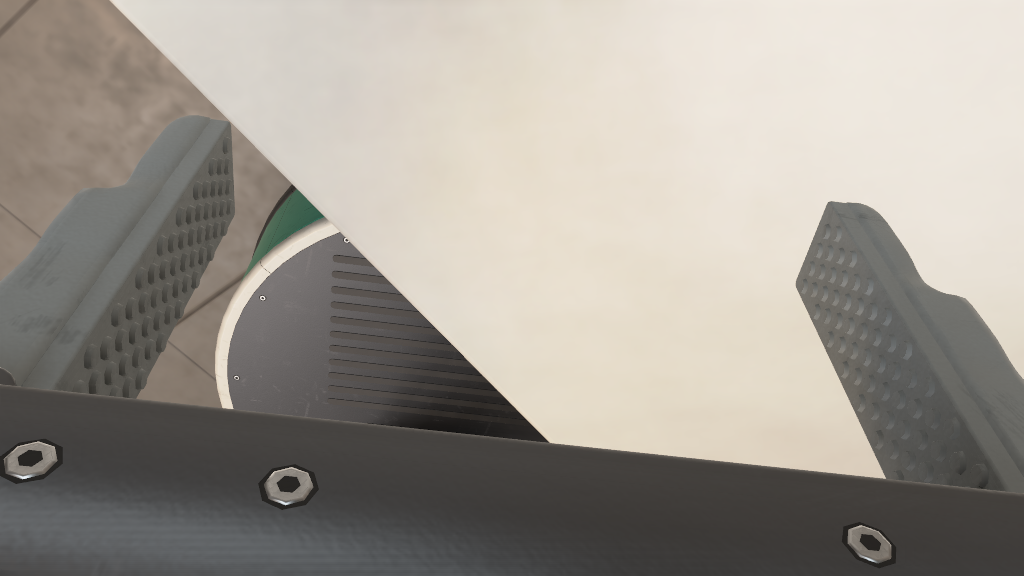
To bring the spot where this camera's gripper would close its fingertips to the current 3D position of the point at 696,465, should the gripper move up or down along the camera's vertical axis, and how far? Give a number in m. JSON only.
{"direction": "down", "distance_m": 0.032}

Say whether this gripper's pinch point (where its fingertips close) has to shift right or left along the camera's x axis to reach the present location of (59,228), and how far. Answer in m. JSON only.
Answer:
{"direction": "left", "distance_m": 0.066}

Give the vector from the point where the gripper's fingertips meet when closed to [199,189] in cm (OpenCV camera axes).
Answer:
(-5.3, 0.0, -2.7)

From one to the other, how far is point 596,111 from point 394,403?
2.642 ft

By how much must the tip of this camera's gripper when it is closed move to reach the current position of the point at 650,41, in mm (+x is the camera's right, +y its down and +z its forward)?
(51, -81, 171)

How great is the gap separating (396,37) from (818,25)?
16.4 cm

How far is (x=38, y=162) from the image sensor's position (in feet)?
3.98

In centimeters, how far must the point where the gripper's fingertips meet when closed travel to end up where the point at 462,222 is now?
22.1

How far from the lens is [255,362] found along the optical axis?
1.07 meters

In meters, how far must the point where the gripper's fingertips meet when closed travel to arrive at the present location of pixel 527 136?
0.20

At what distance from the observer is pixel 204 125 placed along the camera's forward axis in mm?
150

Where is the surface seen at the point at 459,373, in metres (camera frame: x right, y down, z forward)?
(-0.066, 0.107, 1.074)

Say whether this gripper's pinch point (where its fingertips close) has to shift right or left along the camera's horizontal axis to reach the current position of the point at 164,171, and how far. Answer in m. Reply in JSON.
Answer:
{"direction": "left", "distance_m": 0.058}

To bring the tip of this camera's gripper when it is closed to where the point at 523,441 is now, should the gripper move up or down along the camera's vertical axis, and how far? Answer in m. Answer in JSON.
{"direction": "down", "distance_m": 0.030}

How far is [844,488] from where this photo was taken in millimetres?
81

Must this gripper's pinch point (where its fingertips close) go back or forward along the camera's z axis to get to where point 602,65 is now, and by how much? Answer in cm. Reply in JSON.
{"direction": "forward", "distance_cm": 17.7}

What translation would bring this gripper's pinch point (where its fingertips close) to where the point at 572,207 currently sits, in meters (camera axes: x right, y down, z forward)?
(0.023, -0.020, 0.214)

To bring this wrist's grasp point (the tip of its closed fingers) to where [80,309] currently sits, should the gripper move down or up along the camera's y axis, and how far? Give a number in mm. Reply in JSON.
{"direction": "down", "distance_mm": 18}

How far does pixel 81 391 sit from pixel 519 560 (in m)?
0.06

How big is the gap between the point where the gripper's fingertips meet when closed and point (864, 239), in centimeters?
6.1
